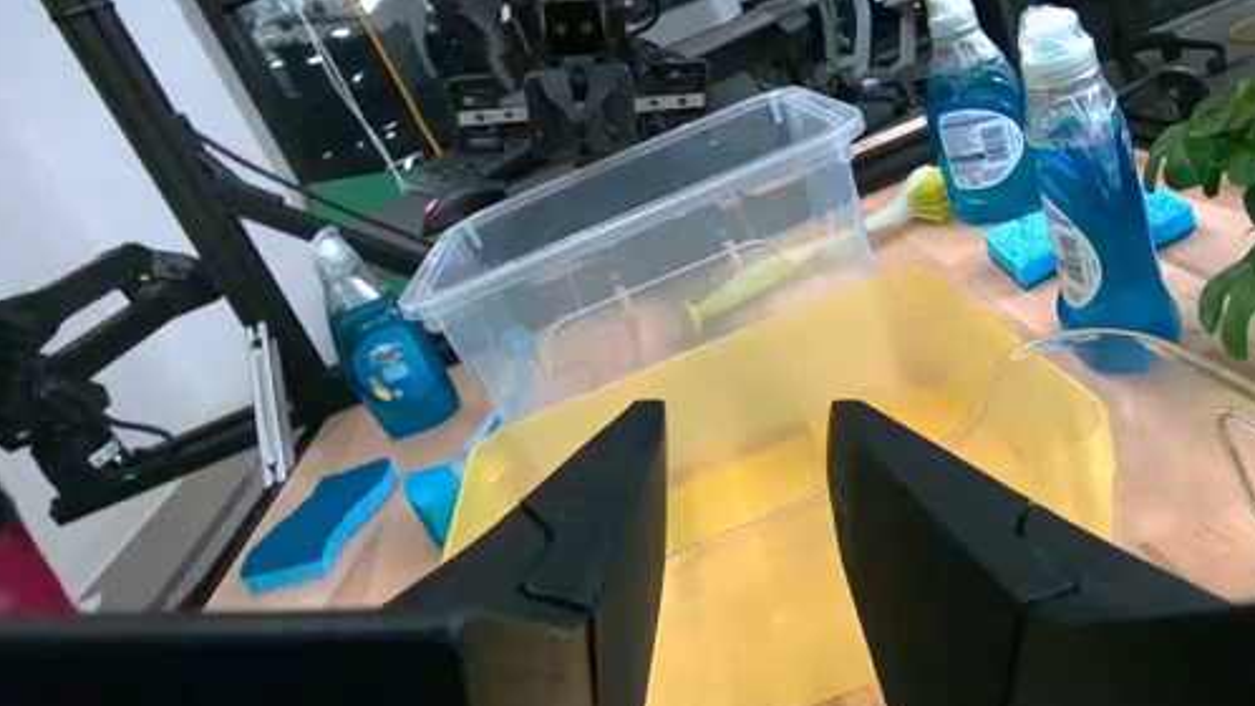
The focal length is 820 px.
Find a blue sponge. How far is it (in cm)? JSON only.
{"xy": [293, 555], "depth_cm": 51.0}
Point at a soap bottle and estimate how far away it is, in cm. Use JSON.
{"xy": [394, 369], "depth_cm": 63.2}
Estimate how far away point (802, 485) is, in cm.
39.5
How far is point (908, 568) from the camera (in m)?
0.077
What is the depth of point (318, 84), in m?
2.983
